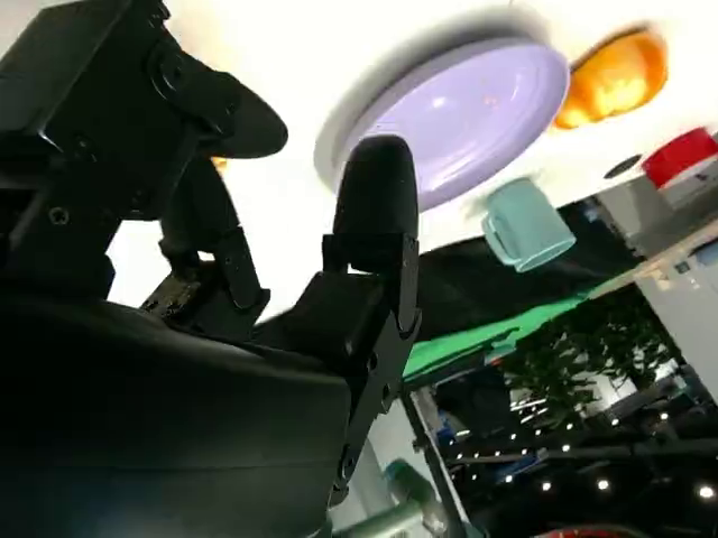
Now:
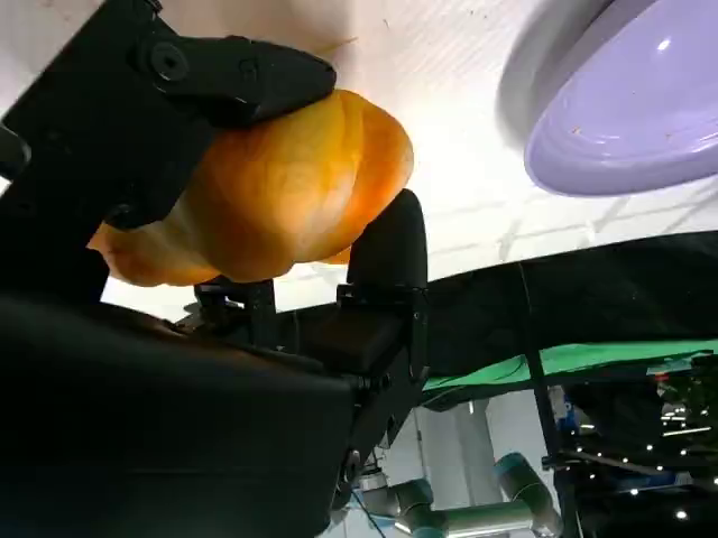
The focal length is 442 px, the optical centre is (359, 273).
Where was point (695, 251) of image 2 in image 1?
[487, 254]
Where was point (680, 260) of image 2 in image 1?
[479, 263]
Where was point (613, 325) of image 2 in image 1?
[444, 321]
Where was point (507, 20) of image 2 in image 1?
[309, 120]
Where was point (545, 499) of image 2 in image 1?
[429, 492]
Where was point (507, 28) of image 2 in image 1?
[310, 124]
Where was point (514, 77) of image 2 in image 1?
[320, 149]
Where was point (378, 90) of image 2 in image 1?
[238, 162]
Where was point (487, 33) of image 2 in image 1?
[299, 127]
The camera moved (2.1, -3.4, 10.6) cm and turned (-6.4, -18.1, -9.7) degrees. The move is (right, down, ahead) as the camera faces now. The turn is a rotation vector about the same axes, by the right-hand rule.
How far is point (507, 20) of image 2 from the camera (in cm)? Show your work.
Same point in image 1: (309, 120)
Lens distortion: small
With the camera's turn undone = (309, 120) rotated by (6.4, 18.1, 9.7) degrees = (484, 63)
Disparity in y = 63 − 20 = 43 px
Pixels from centre = 63 − 273 = -210 px
Depth = (focal length × move down − pixels from centre × move ahead) / disparity = (442 × (-3.4) − (-210) × 10.6) / 43 = (-1502.8 − (-2226)) / 43 = 723.2 / 43 = 16.8 cm
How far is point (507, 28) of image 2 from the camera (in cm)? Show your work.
Same point in image 1: (310, 124)
Lens distortion: small
With the camera's turn undone = (310, 124) rotated by (6.4, 18.1, 9.7) degrees = (484, 68)
Disparity in y = 68 − 28 = 40 px
Pixels from centre = 68 − 273 = -205 px
Depth = (focal length × move down − pixels from centre × move ahead) / disparity = (442 × (-3.4) − (-205) × 10.6) / 40 = (-1502.8 − (-2173)) / 40 = 670.2 / 40 = 16.8 cm
